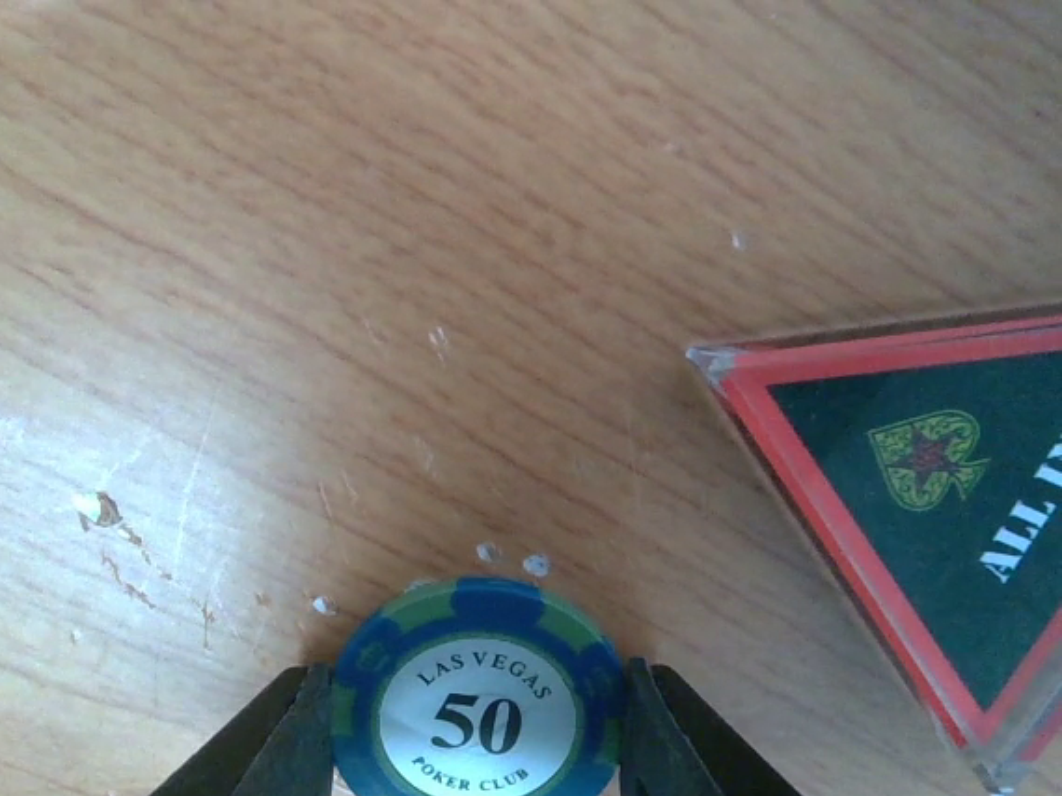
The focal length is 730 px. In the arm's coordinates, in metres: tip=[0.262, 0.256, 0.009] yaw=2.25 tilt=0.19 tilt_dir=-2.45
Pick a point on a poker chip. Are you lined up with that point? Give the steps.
Poker chip: at (479, 688)
Spot straight below the gripper: (474, 705)
Gap right in the picture ≈ 0.001 m
Gap up in the picture ≈ 0.007 m
Picture right, in the arm's axes = (cos(yaw), sin(yaw)) = (cos(2.25), sin(2.25)) = (-0.628, 0.778)
Picture up, in the arm's axes = (-sin(yaw), cos(yaw)) = (-0.778, -0.628)
Move = gap right * picture right + gap up * picture up = 0.001 * (-0.628, 0.778) + 0.007 * (-0.778, -0.628) = (-0.006, -0.004) m
New position = tip + move = (0.262, 0.256) + (-0.006, -0.004) = (0.256, 0.252) m
Distance to move = sqrt((-0.006)^2 + (-0.004)^2) = 0.007 m
Lined up (within 0.02 m)? 0.007 < 0.02, so yes
